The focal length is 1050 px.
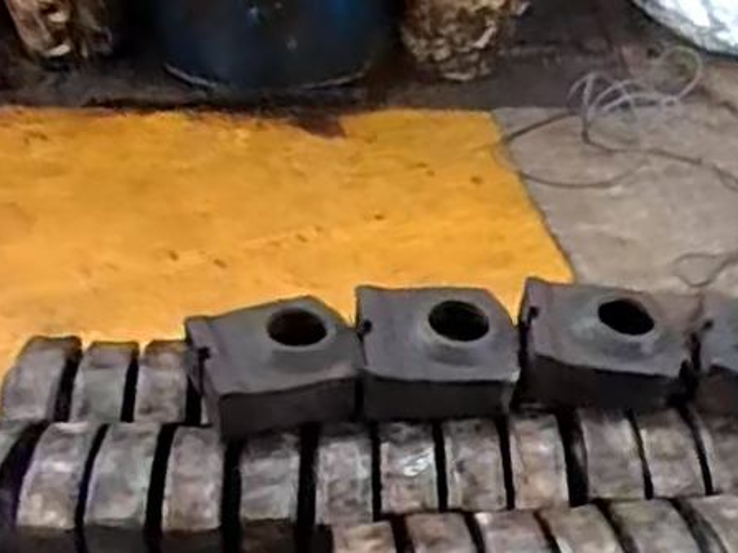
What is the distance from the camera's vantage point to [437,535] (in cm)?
112.0

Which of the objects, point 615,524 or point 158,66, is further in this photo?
point 158,66

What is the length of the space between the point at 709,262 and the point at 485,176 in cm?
54.1

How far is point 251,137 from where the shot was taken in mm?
2376

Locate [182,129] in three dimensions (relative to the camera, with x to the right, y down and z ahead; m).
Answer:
(-0.419, -0.330, 2.372)

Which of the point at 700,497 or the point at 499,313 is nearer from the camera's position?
the point at 700,497

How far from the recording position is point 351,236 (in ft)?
6.608

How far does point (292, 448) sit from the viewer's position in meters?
1.226

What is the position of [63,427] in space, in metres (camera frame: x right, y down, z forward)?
(-0.360, 0.177, 1.249)

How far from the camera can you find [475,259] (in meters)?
1.957

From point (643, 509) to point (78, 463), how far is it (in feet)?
2.092

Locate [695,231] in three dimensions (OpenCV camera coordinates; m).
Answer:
(0.659, -0.091, 2.108)

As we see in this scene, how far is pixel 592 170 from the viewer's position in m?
2.274

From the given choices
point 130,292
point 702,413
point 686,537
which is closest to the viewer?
point 686,537

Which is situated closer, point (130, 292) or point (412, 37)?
point (130, 292)

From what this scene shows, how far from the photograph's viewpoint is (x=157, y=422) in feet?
4.161

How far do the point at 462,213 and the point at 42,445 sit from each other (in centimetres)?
107.5

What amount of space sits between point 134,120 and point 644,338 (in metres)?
1.463

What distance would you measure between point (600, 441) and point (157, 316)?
2.857 ft

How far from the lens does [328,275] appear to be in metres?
1.980

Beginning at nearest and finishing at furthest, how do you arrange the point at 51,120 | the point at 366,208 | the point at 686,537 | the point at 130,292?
the point at 686,537 < the point at 130,292 < the point at 366,208 < the point at 51,120

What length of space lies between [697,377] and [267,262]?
0.936 meters

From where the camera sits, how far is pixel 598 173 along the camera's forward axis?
2.268 meters
